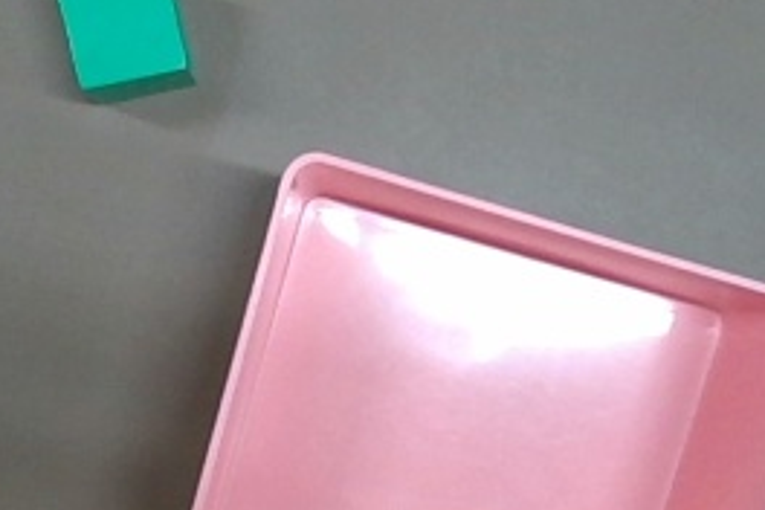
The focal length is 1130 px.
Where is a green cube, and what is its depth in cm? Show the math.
Location: (120, 13)
Opposite edges: (72, 42), (179, 18)
Size in pixels = sqrt((179 - 72)^2 + (42 - 18)^2) = 110 px
True size: about 4.8 cm
Depth = focal length * true size / size in pixels = 1130 * 4.8 / 110 = 49.3 cm
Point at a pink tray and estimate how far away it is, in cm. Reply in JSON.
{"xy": [505, 439], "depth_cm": 57.0}
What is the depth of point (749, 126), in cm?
55.3
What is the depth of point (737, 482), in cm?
51.4
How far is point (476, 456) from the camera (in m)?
0.570
